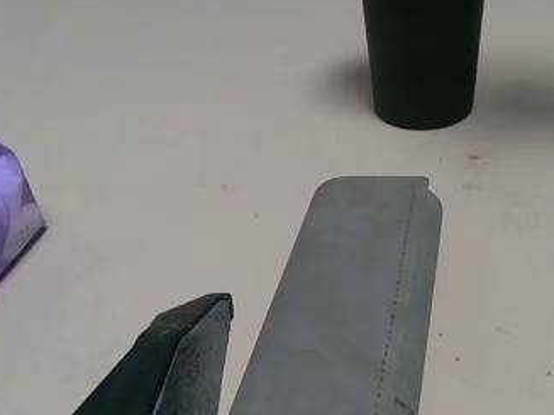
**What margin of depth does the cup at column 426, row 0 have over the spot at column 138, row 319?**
0.050 metres

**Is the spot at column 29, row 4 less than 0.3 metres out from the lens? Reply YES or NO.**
NO

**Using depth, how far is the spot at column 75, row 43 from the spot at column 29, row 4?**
0.139 metres

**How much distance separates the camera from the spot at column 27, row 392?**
0.255 metres

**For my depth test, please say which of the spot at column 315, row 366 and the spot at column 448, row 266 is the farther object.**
The spot at column 448, row 266

